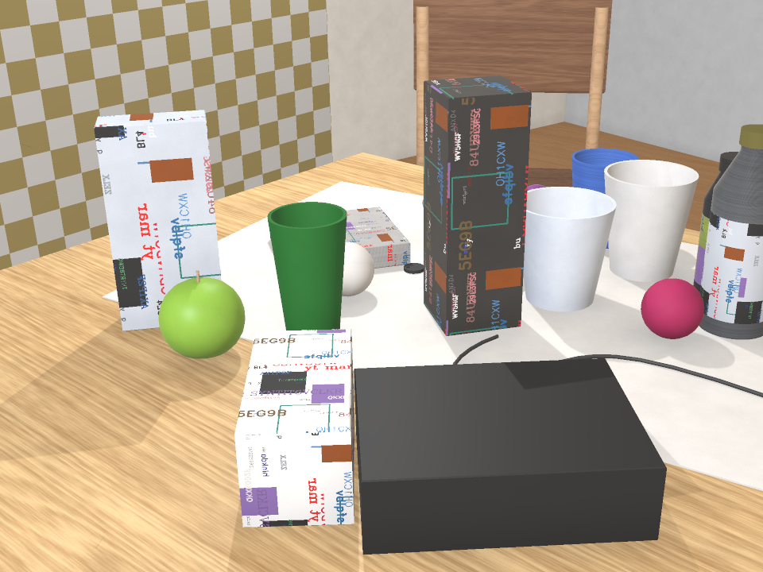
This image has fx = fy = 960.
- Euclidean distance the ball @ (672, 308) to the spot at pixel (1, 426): 54 cm
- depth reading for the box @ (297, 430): 58 cm
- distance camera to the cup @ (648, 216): 91 cm
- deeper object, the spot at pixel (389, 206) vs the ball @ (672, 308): The spot at pixel (389, 206)
